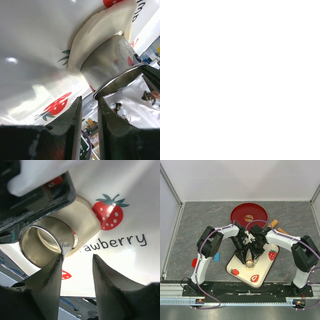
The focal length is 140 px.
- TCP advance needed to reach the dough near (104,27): 0.9 centimetres
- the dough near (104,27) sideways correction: right: 1.1 centimetres
